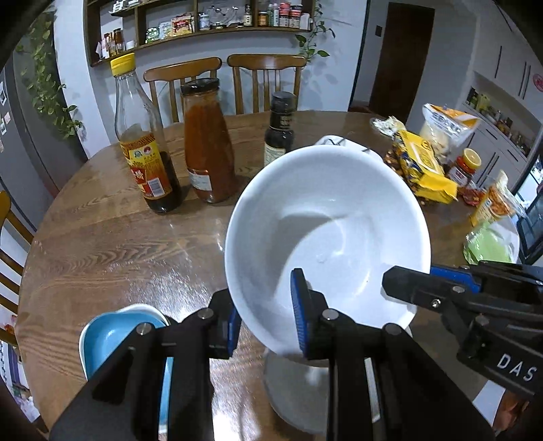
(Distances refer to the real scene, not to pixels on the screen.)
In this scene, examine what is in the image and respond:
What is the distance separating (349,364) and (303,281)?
5.7 centimetres

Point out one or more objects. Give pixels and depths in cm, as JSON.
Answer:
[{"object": "big white bowl", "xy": [326, 234], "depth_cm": 13.8}, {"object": "blue bowl", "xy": [112, 336], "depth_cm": 16.2}, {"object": "counter", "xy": [101, 244], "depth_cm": 25.8}]

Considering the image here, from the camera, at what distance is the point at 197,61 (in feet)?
2.534

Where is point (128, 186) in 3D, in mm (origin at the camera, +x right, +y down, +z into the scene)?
(-291, -73, 345)

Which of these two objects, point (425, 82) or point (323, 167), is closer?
point (323, 167)

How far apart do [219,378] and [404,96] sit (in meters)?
3.400

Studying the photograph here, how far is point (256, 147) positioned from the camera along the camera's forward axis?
430 mm

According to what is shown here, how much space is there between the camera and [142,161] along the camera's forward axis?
221mm

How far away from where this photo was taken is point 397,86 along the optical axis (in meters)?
2.164

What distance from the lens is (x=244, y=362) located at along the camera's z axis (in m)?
0.183

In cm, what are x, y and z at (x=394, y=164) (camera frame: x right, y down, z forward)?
(26.0, -12.3, 37.7)

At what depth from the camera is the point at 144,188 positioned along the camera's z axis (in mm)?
255

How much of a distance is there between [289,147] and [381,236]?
0.698 ft

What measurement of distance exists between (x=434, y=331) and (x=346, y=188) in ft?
0.852

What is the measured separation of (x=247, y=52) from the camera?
946mm

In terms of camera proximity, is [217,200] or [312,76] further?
[312,76]

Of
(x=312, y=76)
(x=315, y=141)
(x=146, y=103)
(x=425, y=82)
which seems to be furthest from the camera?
(x=425, y=82)

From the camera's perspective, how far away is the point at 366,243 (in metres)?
0.134
